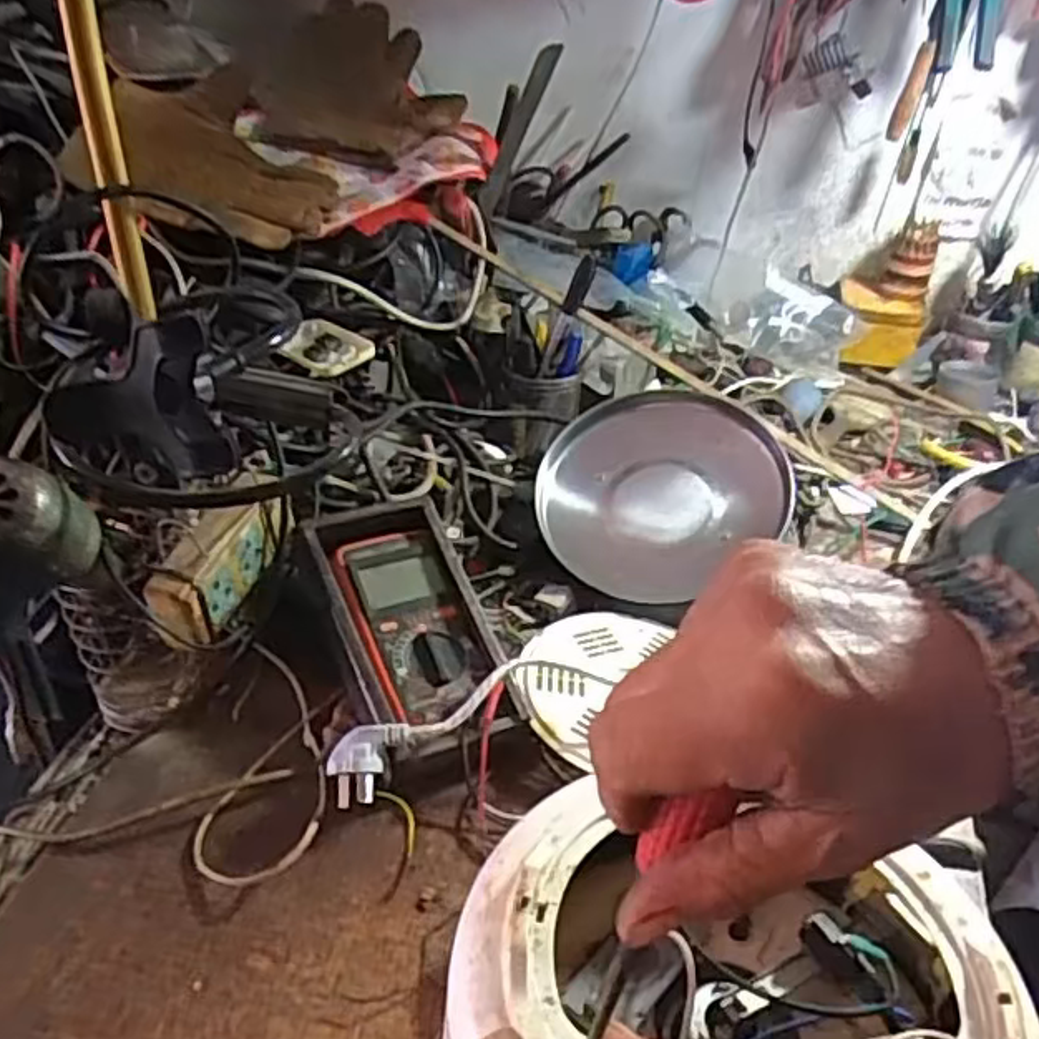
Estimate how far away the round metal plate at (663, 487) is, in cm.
84.7
